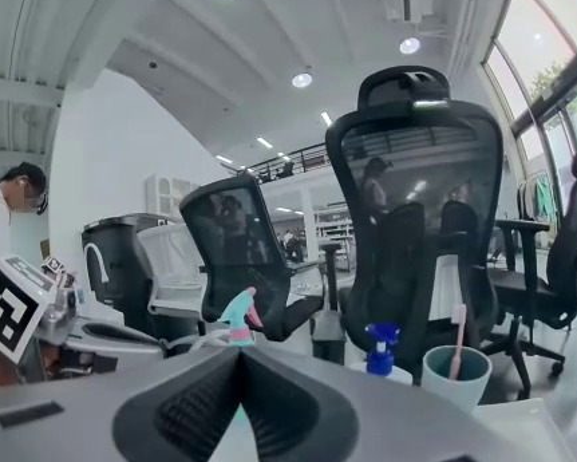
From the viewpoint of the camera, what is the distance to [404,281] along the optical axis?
0.53 meters

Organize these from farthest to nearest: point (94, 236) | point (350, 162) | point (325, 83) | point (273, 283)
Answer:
1. point (325, 83)
2. point (94, 236)
3. point (273, 283)
4. point (350, 162)

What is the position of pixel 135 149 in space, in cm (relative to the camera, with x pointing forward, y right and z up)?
(215.7, -200.0, 117.2)

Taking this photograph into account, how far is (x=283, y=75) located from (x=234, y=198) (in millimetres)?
5294

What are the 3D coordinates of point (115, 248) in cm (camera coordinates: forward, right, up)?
(100.9, -111.2, -10.0)

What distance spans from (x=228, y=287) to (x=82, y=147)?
1.71 meters

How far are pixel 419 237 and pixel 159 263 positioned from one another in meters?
1.27

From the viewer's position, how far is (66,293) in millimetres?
130

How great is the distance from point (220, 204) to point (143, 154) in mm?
2535

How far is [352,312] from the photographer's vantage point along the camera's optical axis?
562 millimetres

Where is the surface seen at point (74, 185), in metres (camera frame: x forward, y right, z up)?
(1.010, -1.615, 0.402)

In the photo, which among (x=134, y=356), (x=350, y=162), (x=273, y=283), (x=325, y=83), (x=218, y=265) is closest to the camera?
(x=134, y=356)

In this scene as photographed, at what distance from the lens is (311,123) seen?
560.7 cm

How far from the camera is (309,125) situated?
5.64 m

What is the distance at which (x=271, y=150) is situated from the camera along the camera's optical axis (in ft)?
20.18

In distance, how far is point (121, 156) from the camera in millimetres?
1943

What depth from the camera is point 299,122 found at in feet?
18.47

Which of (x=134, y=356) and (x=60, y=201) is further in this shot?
(x=60, y=201)

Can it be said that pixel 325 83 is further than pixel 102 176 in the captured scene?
Yes

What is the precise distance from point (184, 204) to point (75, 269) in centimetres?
117.2

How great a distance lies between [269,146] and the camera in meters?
6.05

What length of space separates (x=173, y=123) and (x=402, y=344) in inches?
153.63
